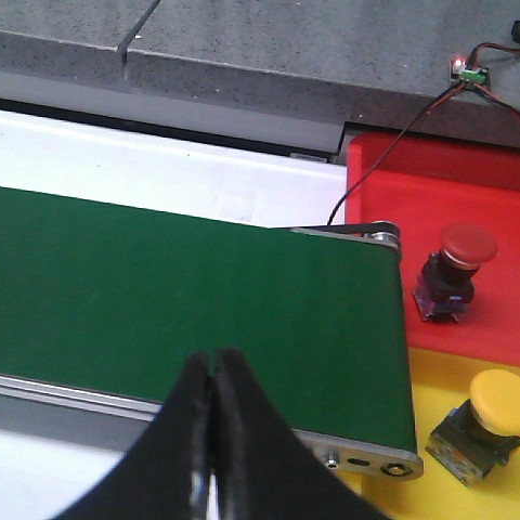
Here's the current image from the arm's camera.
Hooking the red button at (469, 244) and towing it rightward across the picture would take it which way, toward the centre or away from the centre?

away from the centre

If the robot collected items in top-down order as shown in the photo, which of the red button at (469, 244) or the yellow button at (508, 406) would be collected earlier?

the red button

